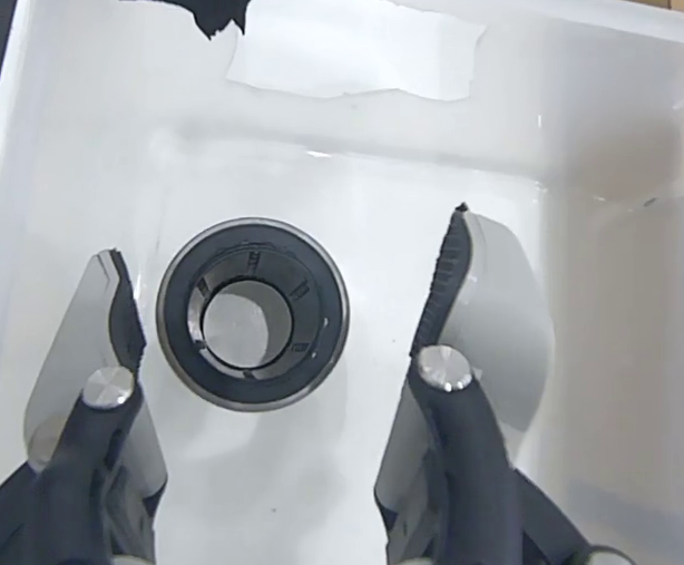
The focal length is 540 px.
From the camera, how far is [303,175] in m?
0.22

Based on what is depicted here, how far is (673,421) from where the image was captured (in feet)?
0.54

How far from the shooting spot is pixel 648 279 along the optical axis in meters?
0.18

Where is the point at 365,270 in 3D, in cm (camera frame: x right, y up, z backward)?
(0.8, 0.5, -22.0)

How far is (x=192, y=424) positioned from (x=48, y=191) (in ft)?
0.36

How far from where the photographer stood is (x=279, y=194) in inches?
8.56

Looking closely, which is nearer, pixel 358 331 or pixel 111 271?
pixel 111 271

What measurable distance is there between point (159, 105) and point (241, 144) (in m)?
0.04

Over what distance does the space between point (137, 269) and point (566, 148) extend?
17.5cm

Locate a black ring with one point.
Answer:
(254, 314)

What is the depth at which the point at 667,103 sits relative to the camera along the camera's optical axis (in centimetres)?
17.1

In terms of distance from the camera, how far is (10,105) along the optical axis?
0.356 ft

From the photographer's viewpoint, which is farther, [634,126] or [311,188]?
[311,188]

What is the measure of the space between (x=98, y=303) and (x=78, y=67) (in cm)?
7.3

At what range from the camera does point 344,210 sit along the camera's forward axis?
0.22 meters

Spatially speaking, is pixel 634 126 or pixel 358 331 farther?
pixel 358 331

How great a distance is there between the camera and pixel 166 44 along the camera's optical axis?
159 millimetres

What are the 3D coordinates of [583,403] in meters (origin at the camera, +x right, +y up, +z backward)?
(0.089, -0.045, -0.207)
